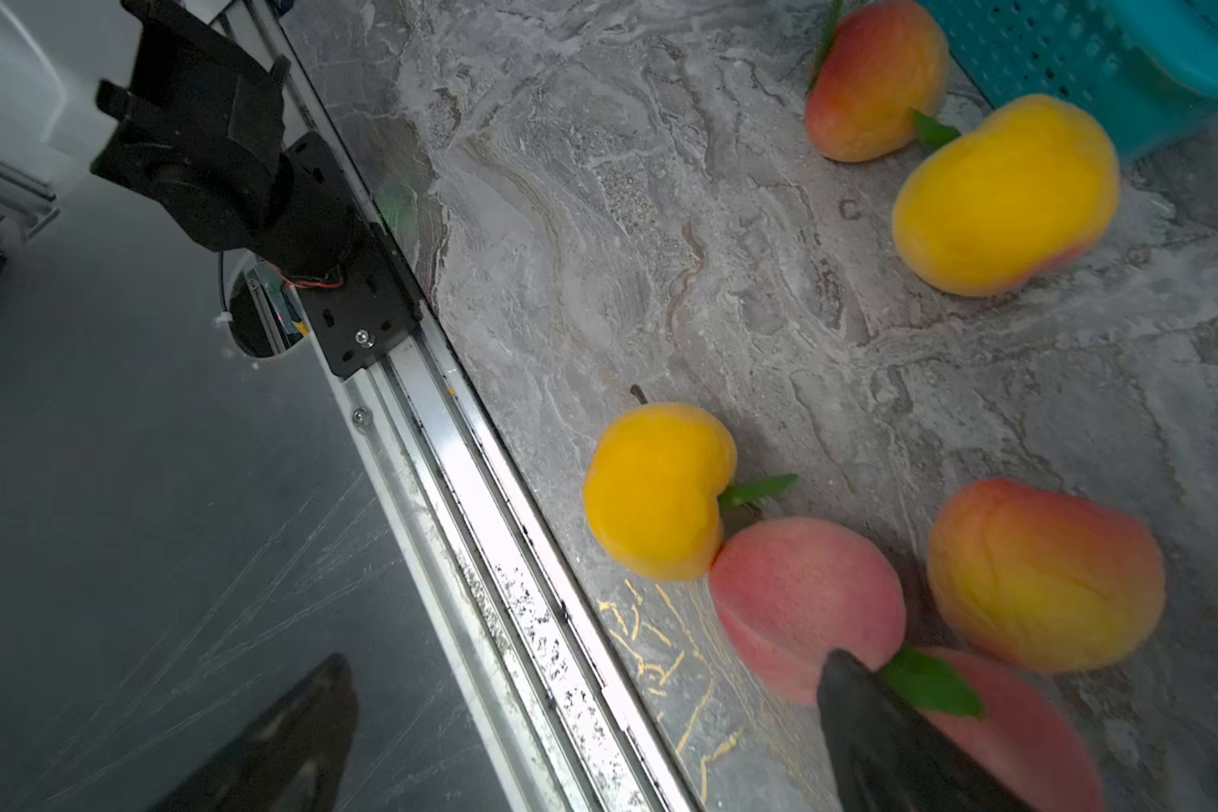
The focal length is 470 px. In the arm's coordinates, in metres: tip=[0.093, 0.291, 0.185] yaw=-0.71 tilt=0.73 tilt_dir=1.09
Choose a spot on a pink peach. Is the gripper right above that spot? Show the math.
Pink peach: at (807, 605)
Going straight down, the gripper lands at: (659, 591)
Error right in the picture ≈ 0.062 m
Error up in the picture ≈ 0.003 m
Picture right, in the arm's axes = (cos(yaw), sin(yaw)) = (cos(-0.71), sin(-0.71)) = (0.758, -0.652)
Picture up, in the arm's axes = (-sin(yaw), cos(yaw)) = (0.652, 0.758)
Move = error right × picture right + error up × picture up = 0.062 × (0.758, -0.652) + 0.003 × (0.652, 0.758) = (0.049, -0.038) m
New position = tip + move = (0.093, 0.291) + (0.049, -0.038) = (0.142, 0.253) m
Distance to move = √(0.049² + (-0.038)²) = 0.062 m
Lined up (within 0.02 m)? 0.062 ≥ 0.02, so no
